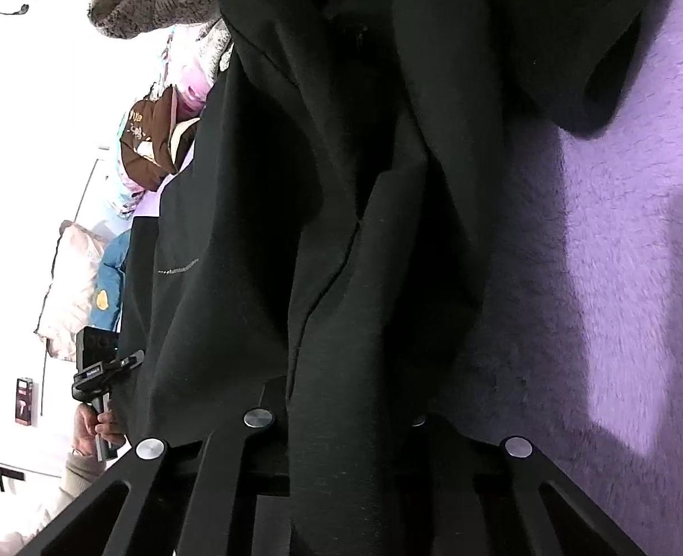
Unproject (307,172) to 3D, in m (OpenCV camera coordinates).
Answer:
(-0.012, -0.037, 0.119)

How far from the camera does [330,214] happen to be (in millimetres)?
113

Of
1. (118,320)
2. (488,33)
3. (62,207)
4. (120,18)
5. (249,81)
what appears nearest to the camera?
(488,33)

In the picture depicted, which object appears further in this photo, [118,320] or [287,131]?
[118,320]

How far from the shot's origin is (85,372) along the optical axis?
432 millimetres

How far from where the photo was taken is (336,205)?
11.1 centimetres

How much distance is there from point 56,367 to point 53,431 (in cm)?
31.8

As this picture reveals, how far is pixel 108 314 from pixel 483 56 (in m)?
1.388

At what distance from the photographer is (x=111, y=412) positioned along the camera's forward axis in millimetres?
442

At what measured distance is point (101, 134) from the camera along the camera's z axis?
4.641 feet

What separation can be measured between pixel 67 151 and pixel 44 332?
1056 millimetres

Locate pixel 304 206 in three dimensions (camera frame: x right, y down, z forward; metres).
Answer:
(-0.013, -0.026, 0.122)

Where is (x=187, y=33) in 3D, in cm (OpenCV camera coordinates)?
(-39.0, -62.8, 66.9)

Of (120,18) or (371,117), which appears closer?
(371,117)

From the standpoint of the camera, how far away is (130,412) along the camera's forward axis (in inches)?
17.28

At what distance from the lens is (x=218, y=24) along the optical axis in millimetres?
274

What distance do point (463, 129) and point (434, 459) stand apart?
8.2 cm

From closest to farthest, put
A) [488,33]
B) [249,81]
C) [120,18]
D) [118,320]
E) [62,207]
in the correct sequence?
[488,33] → [249,81] → [120,18] → [118,320] → [62,207]

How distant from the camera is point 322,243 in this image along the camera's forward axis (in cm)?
11.1

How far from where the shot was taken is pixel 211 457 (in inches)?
2.58

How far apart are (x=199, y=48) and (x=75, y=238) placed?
1.434 metres

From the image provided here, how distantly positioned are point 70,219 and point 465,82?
1.926 meters

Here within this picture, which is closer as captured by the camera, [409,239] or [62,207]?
[409,239]
